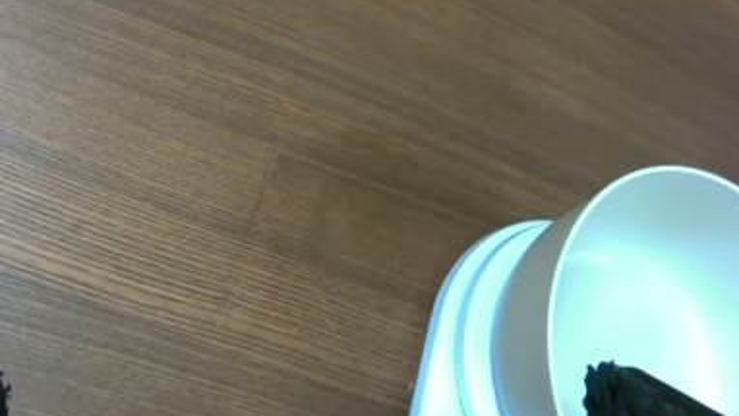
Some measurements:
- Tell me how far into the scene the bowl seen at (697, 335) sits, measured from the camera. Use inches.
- It's roughly 14 in from the lens.
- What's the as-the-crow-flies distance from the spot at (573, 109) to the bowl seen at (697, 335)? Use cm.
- Around 15 cm, point to point.
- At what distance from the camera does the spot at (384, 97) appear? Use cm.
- Somewhere near 36 cm.
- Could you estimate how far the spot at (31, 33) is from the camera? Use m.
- I'd estimate 0.29 m.
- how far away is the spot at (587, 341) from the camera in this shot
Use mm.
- Roughly 329 mm from the viewpoint.
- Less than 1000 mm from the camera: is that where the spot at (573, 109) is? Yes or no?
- yes
